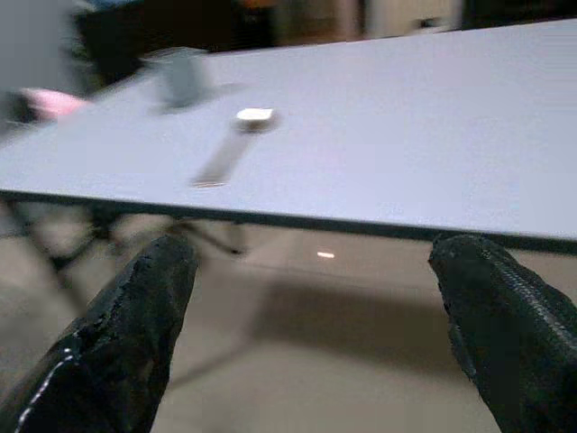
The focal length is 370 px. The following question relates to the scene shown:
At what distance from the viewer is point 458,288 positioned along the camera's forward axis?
86mm

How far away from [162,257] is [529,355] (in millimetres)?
75

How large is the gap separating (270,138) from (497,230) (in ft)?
0.875

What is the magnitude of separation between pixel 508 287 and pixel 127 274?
75mm

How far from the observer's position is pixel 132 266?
0.246ft

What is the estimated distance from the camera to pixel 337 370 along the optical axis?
33.13 inches

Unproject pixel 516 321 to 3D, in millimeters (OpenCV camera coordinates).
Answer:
(43, 21, 69)

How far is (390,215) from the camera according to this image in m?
0.288

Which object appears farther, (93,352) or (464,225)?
(464,225)

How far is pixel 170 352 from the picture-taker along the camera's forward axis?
74mm

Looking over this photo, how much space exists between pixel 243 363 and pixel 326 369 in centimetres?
20.4

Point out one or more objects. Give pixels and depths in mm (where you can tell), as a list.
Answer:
- spoon (235,140): 450 mm
- cup (183,75)

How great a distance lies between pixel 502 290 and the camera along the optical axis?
0.073 meters

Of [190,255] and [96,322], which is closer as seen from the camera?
[96,322]

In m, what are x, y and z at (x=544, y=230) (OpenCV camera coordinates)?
(0.176, 0.012, 0.252)

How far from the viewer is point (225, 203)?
34.7 centimetres

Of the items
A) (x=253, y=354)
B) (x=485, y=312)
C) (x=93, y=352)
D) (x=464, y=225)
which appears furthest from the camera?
(x=253, y=354)

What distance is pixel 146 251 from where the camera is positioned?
0.082 metres
